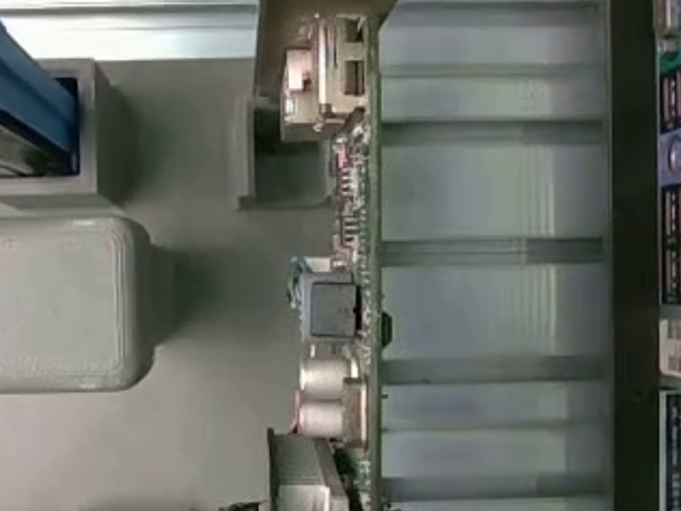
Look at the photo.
> How far back from the lens is the spot at (322, 95) (centimeters)? Round it.
14
> How far are the spot at (322, 95) and the spot at (151, 173) from each other (centimeters)? Round it.
15
> How far is the spot at (572, 78) beyond the spot at (335, 421) as seen from the camera (centimeters)? Round it.
14
> How far does the camera sit from the spot at (151, 173) (centimeters)? Round it.
27
